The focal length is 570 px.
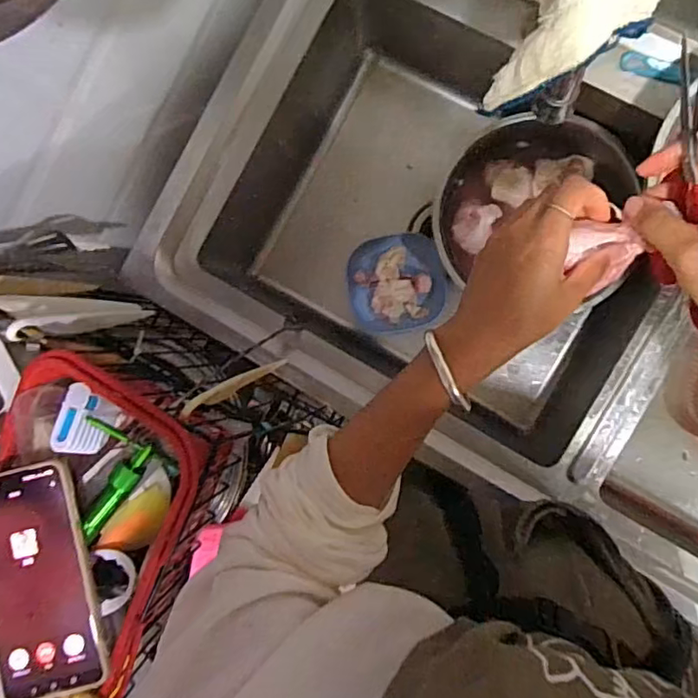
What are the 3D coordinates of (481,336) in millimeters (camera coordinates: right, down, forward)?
(85, -8, 366)

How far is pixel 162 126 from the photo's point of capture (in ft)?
2.51

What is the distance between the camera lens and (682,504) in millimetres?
828

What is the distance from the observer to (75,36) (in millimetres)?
554

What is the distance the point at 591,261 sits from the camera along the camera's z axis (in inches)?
14.89

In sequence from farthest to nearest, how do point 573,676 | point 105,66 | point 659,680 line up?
point 105,66 → point 659,680 → point 573,676

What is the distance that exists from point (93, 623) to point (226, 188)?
496 mm

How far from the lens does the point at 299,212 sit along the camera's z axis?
0.88 meters

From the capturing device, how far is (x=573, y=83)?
35.4 centimetres

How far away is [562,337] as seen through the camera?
0.84 metres

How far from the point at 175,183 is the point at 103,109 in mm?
112

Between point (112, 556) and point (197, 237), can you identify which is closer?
point (112, 556)

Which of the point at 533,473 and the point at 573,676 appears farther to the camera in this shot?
the point at 533,473

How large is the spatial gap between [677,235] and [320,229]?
620 millimetres

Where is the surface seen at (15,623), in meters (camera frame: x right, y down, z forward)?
(-0.238, 0.194, 0.425)

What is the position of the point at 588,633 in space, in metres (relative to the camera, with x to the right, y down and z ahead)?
(0.176, 0.208, 0.429)

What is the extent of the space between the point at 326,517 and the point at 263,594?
59mm

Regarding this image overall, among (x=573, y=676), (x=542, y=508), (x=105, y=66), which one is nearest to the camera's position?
(x=573, y=676)

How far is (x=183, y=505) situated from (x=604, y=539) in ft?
1.25

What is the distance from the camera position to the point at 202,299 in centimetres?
73.4

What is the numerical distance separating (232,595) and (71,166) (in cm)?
52.8

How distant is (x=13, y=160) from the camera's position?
57.6 cm

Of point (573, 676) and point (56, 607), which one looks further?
point (56, 607)
